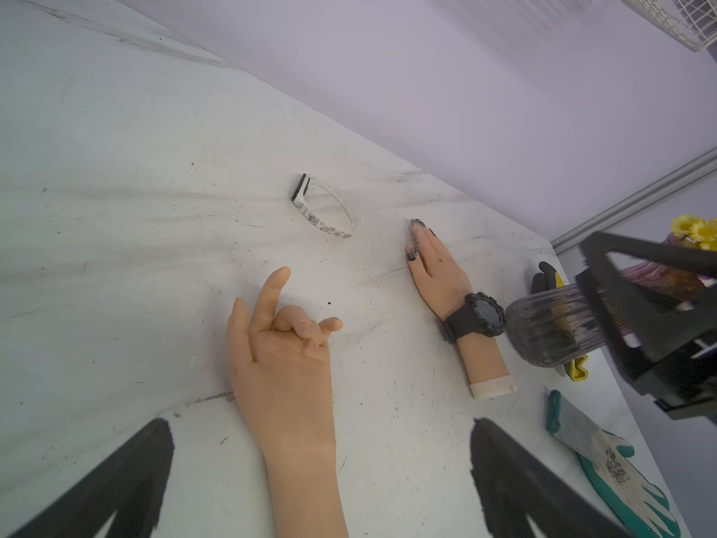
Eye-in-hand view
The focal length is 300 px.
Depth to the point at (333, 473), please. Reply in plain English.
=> Estimated at 0.223 m.
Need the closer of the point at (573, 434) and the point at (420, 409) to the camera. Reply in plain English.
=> the point at (420, 409)
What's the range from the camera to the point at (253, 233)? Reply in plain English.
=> About 0.316 m.
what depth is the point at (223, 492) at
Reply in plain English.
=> I'd estimate 0.203 m.
